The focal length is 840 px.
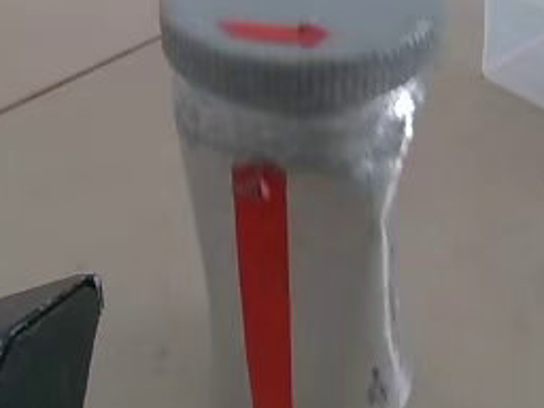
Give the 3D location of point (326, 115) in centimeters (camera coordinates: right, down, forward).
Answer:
(0.9, -1.4, 13.7)

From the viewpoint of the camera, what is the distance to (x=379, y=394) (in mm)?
189

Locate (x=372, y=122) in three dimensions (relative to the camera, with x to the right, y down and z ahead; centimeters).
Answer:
(1.7, -1.4, 14.2)

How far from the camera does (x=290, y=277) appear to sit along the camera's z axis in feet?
0.516

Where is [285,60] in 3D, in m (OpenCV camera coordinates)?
(0.002, -0.022, 0.130)

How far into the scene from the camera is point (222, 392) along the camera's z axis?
0.636 feet

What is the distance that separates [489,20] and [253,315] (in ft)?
0.580

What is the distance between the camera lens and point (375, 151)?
146mm

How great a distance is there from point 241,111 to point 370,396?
82 mm

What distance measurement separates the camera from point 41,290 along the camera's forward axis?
0.096m

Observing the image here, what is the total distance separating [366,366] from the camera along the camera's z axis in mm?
179

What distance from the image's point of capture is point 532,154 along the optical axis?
28.1 centimetres

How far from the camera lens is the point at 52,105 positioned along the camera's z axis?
31.4 centimetres

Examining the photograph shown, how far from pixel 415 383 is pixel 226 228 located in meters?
0.081

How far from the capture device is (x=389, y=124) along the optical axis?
0.477 ft
